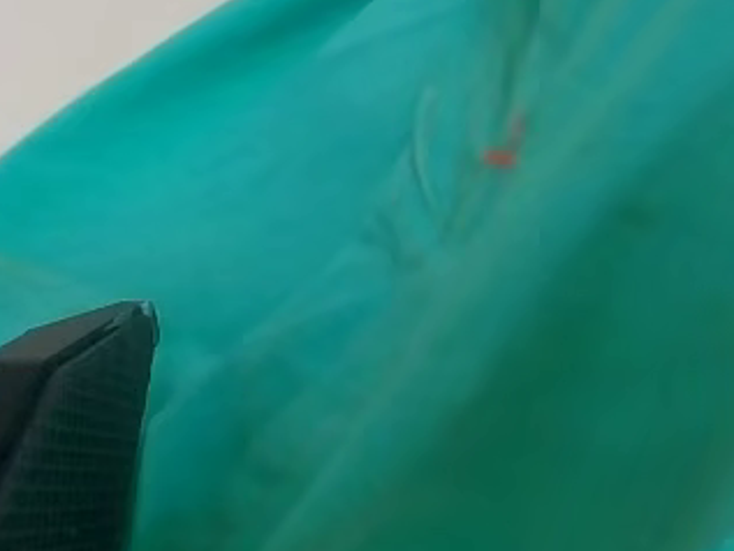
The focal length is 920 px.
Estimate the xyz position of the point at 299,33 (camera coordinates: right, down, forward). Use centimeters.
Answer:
(-1.6, -5.8, 21.8)

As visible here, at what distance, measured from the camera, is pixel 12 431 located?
7.0cm

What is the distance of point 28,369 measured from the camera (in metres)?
0.077

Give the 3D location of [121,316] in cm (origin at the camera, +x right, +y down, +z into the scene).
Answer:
(-2.5, 0.4, 9.5)

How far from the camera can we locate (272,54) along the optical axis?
0.708 feet

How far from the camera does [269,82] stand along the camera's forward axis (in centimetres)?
21.3

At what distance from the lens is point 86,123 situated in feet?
0.703

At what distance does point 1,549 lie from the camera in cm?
6.6

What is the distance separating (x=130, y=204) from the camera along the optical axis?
0.659 feet

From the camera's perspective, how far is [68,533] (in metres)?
0.079

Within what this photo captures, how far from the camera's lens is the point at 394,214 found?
0.171 meters
